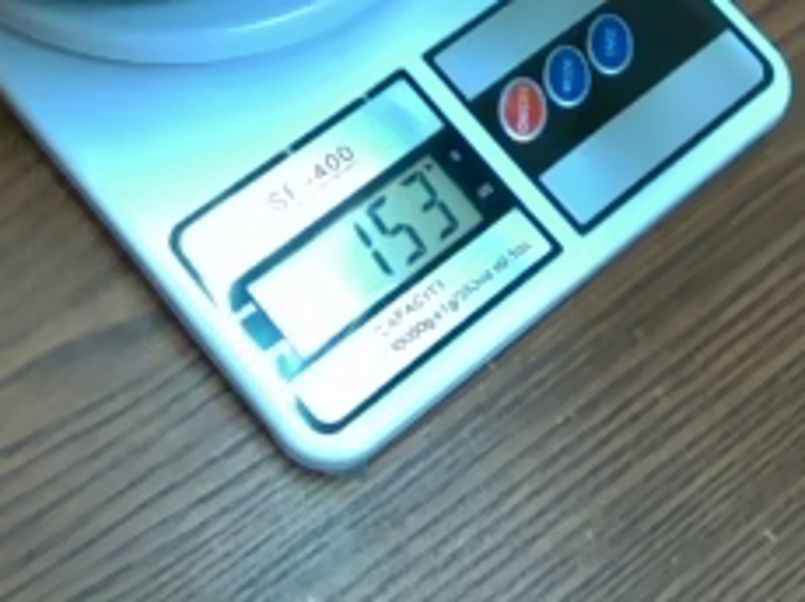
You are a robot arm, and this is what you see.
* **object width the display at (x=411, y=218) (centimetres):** 2.1
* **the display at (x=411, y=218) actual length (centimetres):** 5.0
